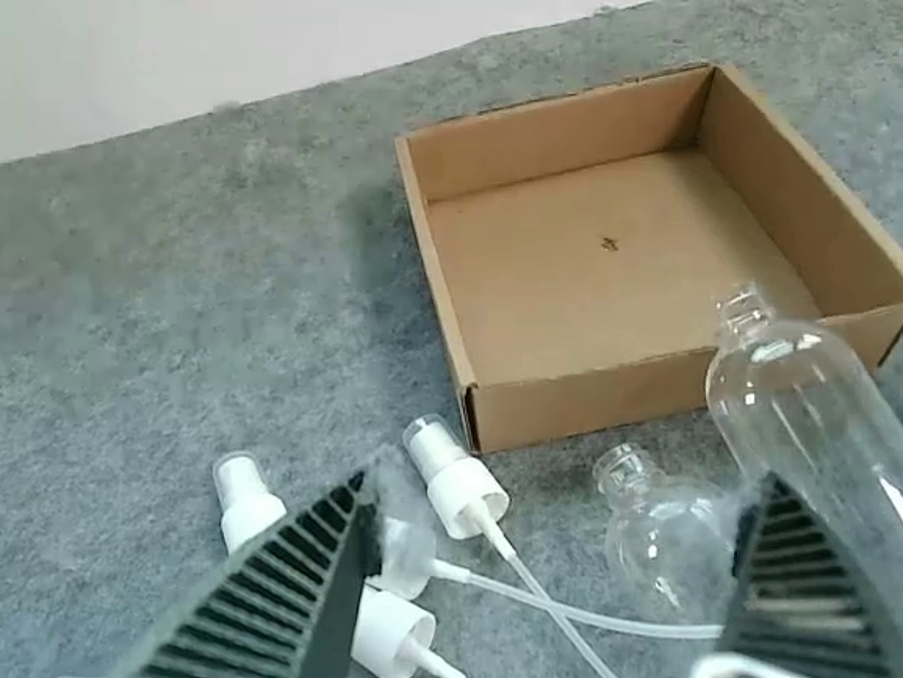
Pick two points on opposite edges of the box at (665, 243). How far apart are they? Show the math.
Physical span ≈ 15.2 cm
Edges: (432, 296), (860, 200)
Apparent span = √((860 - 432)² + (296 - 200)²) = 439 px
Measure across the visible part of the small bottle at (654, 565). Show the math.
Physical span ≈ 4.9 cm
Edges: (647, 617), (669, 474)
Apparent span = √((669 - 647)² + (617 - 474)²) = 145 px
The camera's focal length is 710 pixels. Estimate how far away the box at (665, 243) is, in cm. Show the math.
Distance from the camera = focal length · physical span / apparent span = 710 · 15.2 / 439 = 24.6 cm
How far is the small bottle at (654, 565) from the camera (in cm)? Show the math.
Distance from the camera = focal length · physical span / apparent span = 710 · 4.9 / 145 = 24.0 cm
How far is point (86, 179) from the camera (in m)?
0.403
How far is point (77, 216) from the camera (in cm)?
38.1
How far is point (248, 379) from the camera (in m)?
0.292
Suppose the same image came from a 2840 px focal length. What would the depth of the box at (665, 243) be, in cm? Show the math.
Distance from the camera = focal length · physical span / apparent span = 2840 · 15.2 / 439 = 98.3 cm
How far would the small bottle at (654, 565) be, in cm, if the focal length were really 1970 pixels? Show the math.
Distance from the camera = focal length · physical span / apparent span = 1970 · 4.9 / 145 = 66.6 cm
